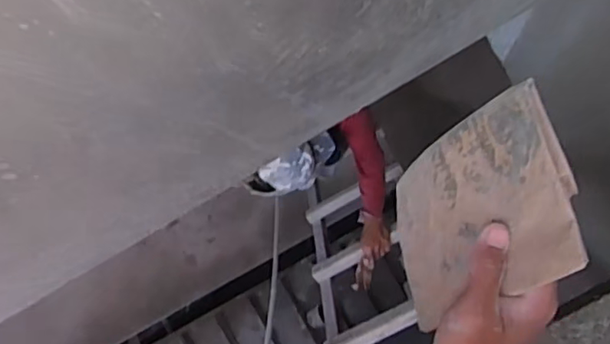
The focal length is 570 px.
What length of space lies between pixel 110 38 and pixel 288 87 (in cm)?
16.5

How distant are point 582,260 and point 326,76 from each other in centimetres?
19.6

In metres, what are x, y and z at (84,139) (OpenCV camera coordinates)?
(-0.102, -0.015, 0.279)

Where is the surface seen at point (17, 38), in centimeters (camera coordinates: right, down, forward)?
(-8.3, -3.9, 17.7)

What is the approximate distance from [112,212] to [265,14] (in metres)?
0.239

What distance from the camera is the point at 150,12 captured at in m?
0.201

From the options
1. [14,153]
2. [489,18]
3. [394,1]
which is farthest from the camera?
[489,18]

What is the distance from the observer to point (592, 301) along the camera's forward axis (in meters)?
0.487

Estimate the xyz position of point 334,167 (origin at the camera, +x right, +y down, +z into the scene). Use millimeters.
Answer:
(122, -14, 2245)

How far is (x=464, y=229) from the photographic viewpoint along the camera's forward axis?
1.198ft

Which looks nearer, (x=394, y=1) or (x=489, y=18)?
(x=394, y=1)

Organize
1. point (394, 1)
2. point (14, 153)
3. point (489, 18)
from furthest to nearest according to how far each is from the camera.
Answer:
point (489, 18), point (394, 1), point (14, 153)

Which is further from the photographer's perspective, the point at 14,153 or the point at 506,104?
the point at 506,104

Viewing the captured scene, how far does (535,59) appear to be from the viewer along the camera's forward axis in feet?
3.038

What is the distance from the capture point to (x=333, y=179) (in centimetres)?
224.7

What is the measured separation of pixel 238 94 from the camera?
331 mm

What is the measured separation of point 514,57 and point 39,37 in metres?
1.099

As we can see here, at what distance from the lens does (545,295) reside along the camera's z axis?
317 mm

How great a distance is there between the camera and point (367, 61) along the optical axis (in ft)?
1.320

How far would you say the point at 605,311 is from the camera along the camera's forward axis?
1.579 feet

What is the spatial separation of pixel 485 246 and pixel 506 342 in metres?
0.056

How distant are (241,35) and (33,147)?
0.342ft
